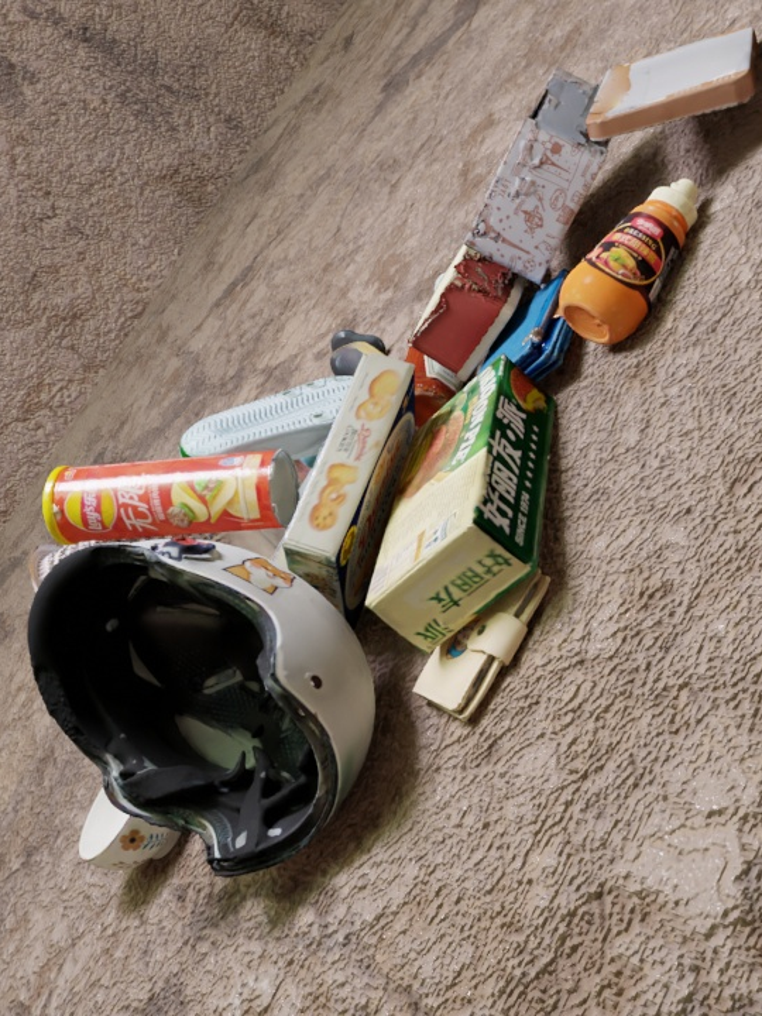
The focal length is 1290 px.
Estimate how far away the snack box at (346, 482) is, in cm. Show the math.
Endpoints: (393, 357), (315, 588)
Physical size ~ 19.8 cm
Apparent size = sqrt((393 - 315)**2 + (588 - 357)**2) = 244 px
Depth = focal length * physical size / apparent size = 1290 * 19.8 / 244 = 104.7 cm
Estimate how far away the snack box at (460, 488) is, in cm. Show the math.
Endpoints: (509, 359), (420, 651)
Physical size ~ 22.6 cm
Apparent size = sqrt((509 - 420)**2 + (651 - 359)**2) = 305 px
Depth = focal length * physical size / apparent size = 1290 * 22.6 / 305 = 95.6 cm
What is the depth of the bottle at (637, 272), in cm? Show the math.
Endpoints: (684, 178), (594, 343)
Physical size ~ 14.5 cm
Apparent size = sqrt((684 - 594)**2 + (343 - 178)**2) = 188 px
Depth = focal length * physical size / apparent size = 1290 * 14.5 / 188 = 99.5 cm
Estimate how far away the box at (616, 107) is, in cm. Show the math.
Endpoints: (484, 257), (747, 27)
Physical size ~ 29.7 cm
Apparent size = sqrt((747 - 484)**2 + (257 - 27)**2) = 349 px
Depth = focal length * physical size / apparent size = 1290 * 29.7 / 349 = 109.8 cm
